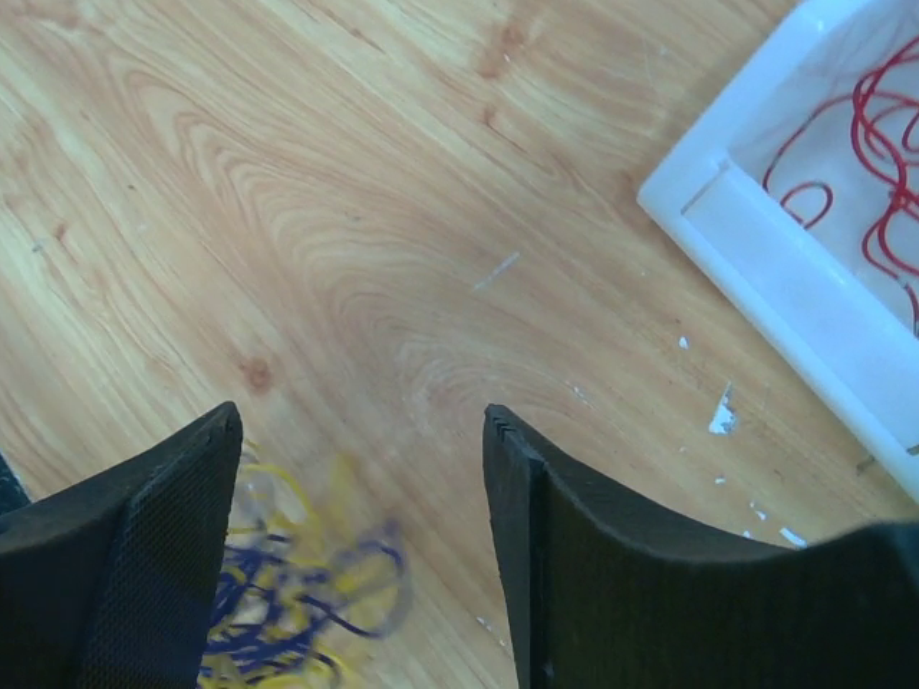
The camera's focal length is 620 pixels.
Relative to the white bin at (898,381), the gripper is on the left.
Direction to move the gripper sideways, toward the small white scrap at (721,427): right.
